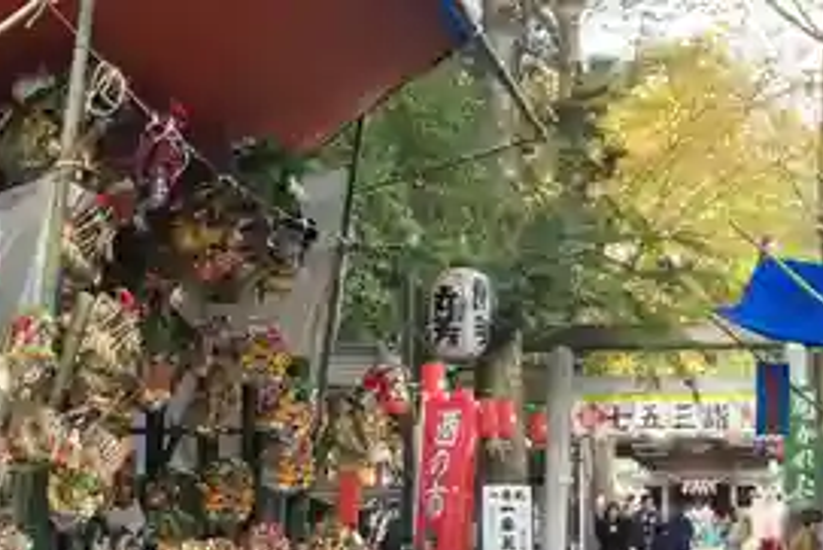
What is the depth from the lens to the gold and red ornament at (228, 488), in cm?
855.9
